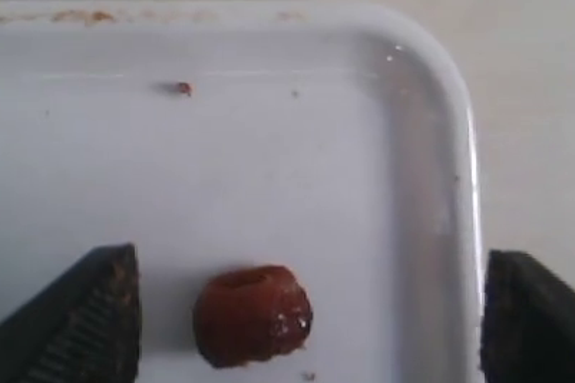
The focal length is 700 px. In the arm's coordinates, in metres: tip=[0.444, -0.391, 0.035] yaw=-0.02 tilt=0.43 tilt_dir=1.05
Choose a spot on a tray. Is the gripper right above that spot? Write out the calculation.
Tray: pixel (29, 132)
Spot straight below the gripper: (272, 246)
Offset right in the image ≈ -0.056 m
Offset up in the image ≈ 0.027 m
Image right, in the arm's axes = (cos(yaw), sin(yaw)) = (cos(-0.02), sin(-0.02)) = (1.000, -0.020)
Image up, in the arm's axes = (-sin(yaw), cos(yaw)) = (0.020, 1.000)
Move = offset right × image right + offset up × image up = -0.056 × (1.000, -0.020) + 0.027 × (0.020, 1.000) = (-0.055, 0.028) m
Goal = tip + move = (0.444, -0.391) + (-0.055, 0.028) = (0.389, -0.363) m
Length of the move = √((-0.055)² + 0.028²) = 0.062 m
Lined up (within 0.02 m)? 0.062 ≥ 0.02, so no
